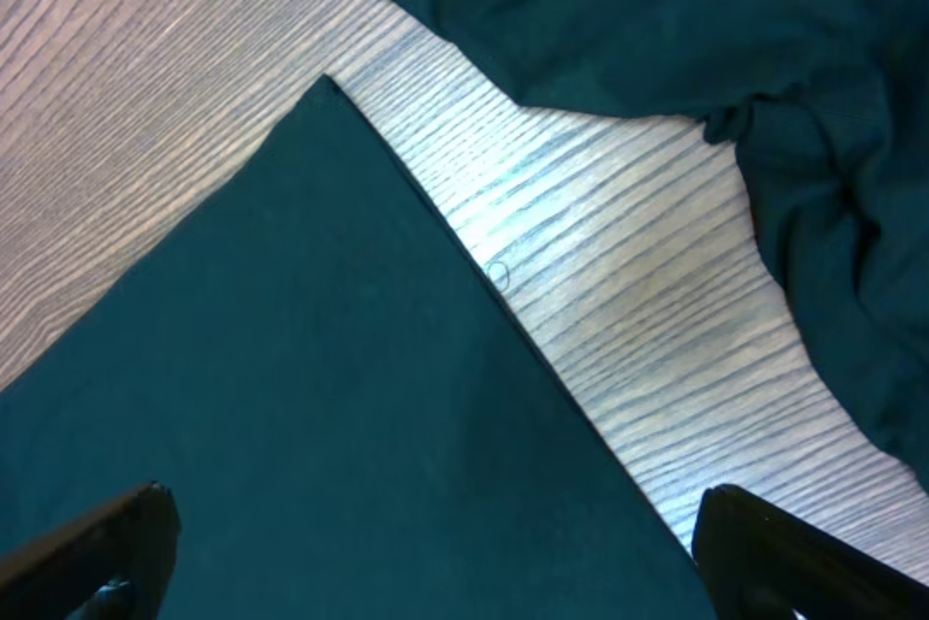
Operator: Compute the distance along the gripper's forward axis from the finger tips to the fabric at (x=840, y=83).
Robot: Approx. 6.5 inches.
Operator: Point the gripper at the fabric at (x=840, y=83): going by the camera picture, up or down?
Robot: Up.
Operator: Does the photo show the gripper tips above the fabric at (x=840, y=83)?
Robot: No.
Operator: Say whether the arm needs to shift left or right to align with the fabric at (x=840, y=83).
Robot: Right.
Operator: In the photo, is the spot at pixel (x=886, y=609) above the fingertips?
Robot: No.
